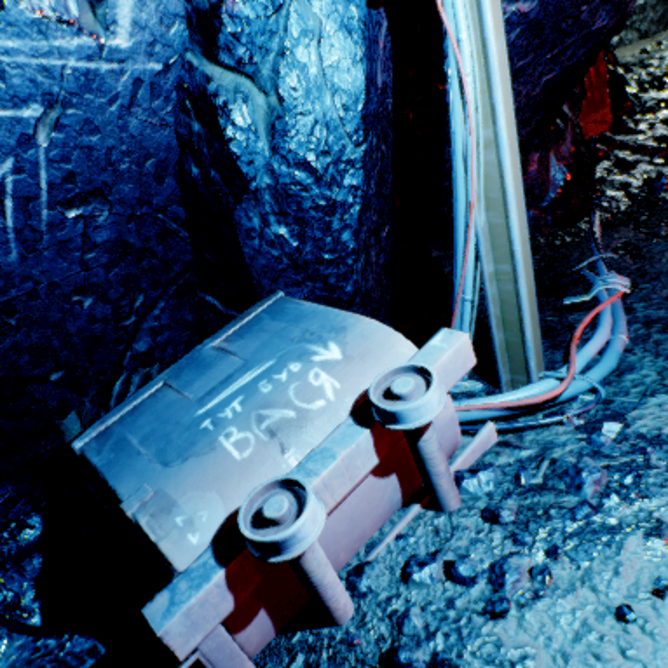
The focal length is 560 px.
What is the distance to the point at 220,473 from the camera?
2.10 metres

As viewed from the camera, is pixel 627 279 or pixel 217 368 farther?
pixel 627 279

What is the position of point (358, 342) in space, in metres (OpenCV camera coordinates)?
(0.10, 0.04, 2.48)

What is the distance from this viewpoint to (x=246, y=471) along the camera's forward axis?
209 centimetres

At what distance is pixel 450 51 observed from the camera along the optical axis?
7.57 feet

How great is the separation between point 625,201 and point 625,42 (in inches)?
454

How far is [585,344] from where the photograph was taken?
3.11 metres

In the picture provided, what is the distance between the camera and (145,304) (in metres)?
3.20

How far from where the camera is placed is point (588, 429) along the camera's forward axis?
257cm

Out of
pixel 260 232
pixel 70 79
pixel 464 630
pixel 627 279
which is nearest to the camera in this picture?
pixel 464 630

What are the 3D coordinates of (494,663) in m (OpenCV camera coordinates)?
(0.50, 1.03, 1.78)

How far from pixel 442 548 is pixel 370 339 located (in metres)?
0.90

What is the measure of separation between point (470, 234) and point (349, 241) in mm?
668

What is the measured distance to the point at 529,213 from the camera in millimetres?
4745

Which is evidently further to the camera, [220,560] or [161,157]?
[161,157]

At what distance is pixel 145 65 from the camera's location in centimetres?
237

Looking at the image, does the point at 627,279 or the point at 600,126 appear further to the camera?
the point at 600,126

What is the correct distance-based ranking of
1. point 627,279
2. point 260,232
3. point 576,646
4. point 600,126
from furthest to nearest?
point 600,126 → point 627,279 → point 260,232 → point 576,646

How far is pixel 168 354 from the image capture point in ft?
11.8

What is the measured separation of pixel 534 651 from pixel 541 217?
3752 mm

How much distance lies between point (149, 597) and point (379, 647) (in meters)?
1.22

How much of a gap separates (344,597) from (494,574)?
543 mm

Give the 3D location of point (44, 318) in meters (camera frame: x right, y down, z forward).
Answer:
(-1.48, -0.08, 2.75)
